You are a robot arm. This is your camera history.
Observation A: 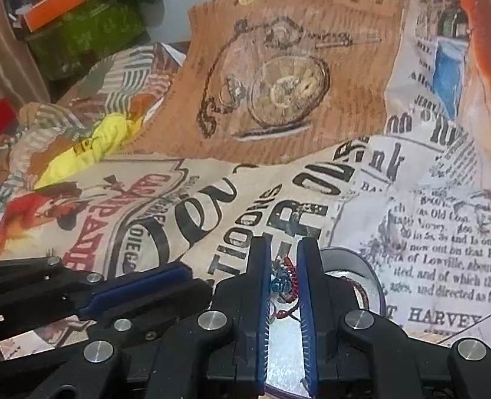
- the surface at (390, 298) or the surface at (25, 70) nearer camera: The surface at (390, 298).
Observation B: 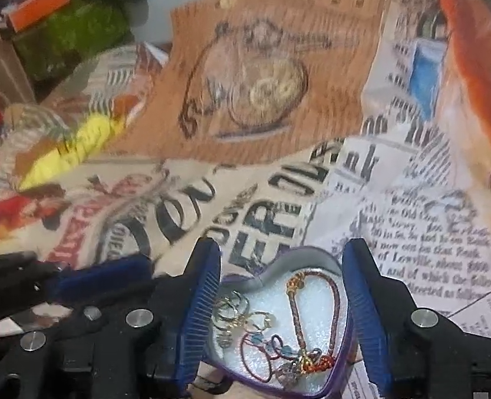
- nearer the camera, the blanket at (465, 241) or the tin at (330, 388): The tin.
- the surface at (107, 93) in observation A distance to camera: 38.6 inches.
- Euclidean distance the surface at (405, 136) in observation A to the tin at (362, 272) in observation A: 8.1 inches.
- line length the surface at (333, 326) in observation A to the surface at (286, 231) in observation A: 7.4 inches.
